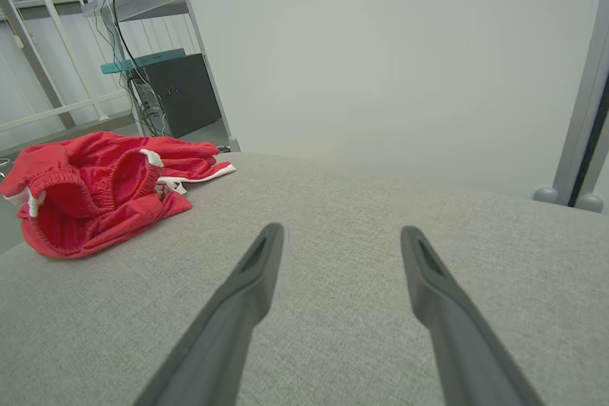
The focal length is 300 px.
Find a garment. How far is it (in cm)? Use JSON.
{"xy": [97, 186], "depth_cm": 32.9}
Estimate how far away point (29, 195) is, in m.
0.268
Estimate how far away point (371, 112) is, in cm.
68.3
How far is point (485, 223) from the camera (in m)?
0.283
